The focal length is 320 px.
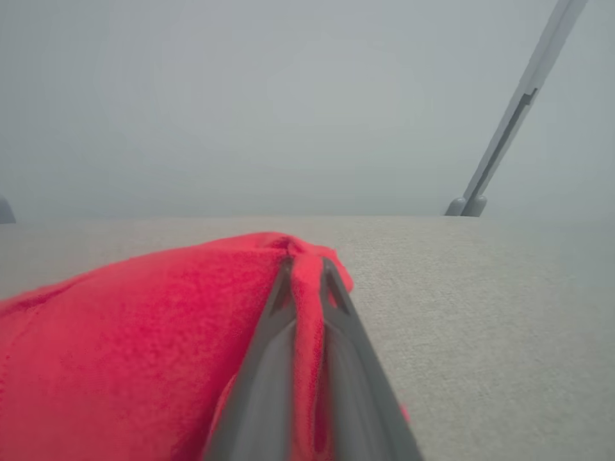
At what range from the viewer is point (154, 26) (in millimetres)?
387

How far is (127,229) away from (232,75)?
0.281m

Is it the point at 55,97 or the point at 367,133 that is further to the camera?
the point at 367,133

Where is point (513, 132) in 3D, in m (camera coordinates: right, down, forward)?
(0.446, -0.212, 0.667)

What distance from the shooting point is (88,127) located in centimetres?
43.3

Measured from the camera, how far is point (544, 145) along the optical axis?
71.6 cm

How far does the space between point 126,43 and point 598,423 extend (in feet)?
1.899

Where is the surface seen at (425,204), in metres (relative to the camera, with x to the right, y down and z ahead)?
(0.274, -0.060, 0.736)

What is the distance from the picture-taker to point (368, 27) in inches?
18.32

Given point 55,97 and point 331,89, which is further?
point 331,89

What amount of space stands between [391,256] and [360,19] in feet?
1.221

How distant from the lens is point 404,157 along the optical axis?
0.638m

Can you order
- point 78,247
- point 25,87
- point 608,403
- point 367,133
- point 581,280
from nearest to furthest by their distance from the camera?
point 608,403, point 78,247, point 581,280, point 25,87, point 367,133

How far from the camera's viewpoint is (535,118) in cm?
66.1

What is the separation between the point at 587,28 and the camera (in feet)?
1.842

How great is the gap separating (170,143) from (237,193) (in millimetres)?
141

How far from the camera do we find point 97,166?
47.1cm

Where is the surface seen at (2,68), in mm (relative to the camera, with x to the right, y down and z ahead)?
(-366, -194, 361)

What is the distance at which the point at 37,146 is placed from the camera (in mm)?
427

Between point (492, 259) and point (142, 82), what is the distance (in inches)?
18.98

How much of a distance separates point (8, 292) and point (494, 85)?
761 mm

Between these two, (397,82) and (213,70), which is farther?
(397,82)

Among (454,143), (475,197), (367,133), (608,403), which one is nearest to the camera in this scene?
(608,403)
